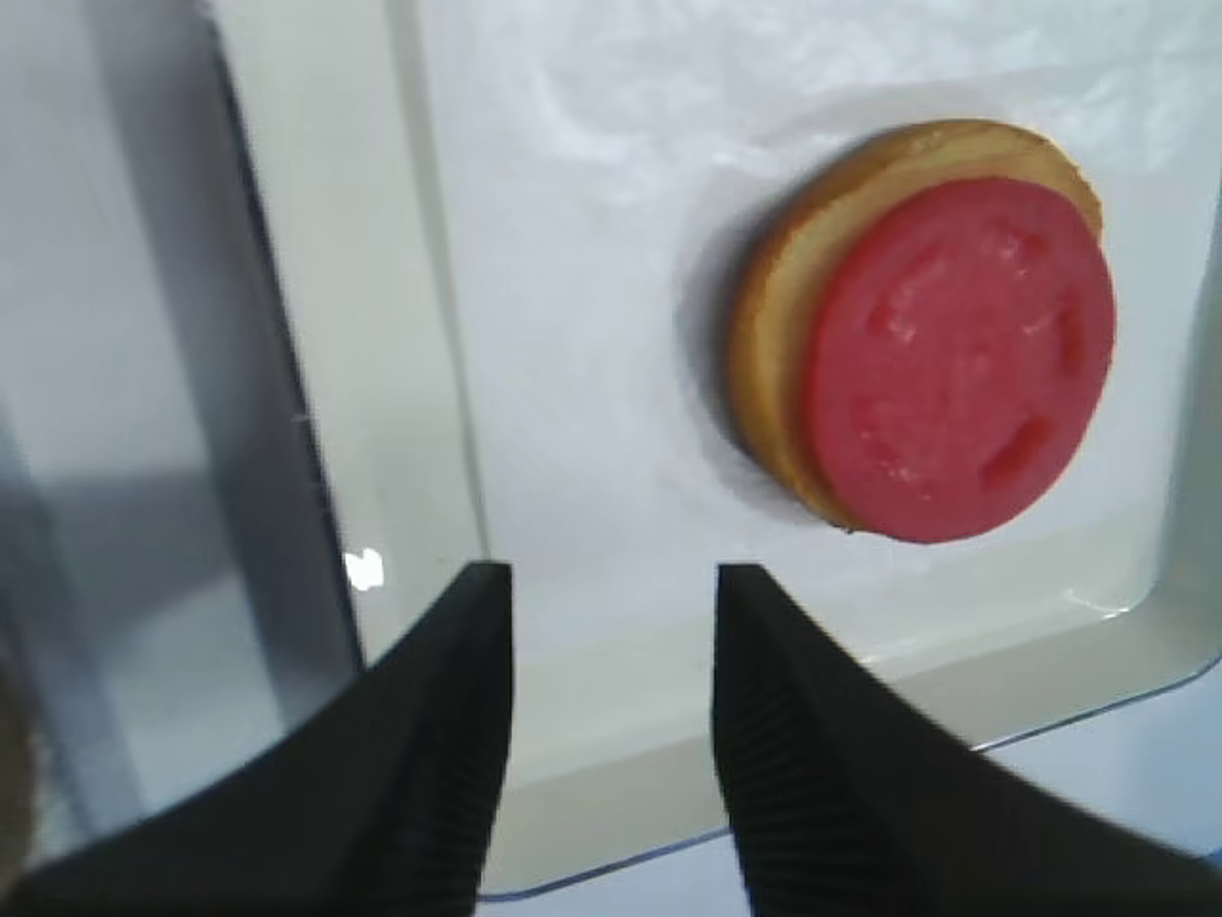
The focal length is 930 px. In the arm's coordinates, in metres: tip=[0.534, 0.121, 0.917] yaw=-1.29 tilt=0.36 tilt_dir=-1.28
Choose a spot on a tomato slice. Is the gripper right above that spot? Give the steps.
Tomato slice: at (959, 362)
Where the gripper would land: (465, 402)
Error right in the image ≈ 0.104 m
Error up in the image ≈ 0.006 m
Image right, in the arm's axes = (cos(yaw), sin(yaw)) = (cos(-1.29), sin(-1.29)) = (0.277, -0.961)
Image up, in the arm's axes = (-sin(yaw), cos(yaw)) = (0.961, 0.277)
Move = error right × image right + error up × image up = 0.104 × (0.277, -0.961) + 0.006 × (0.961, 0.277) = (0.035, -0.098) m
Goal = tip + move = (0.534, 0.121) + (0.035, -0.098) = (0.569, 0.023) m
Length of the move = √(0.035² + (-0.098)²) = 0.104 m
Lined up (within 0.02 m)? 0.104 ≥ 0.02, so no
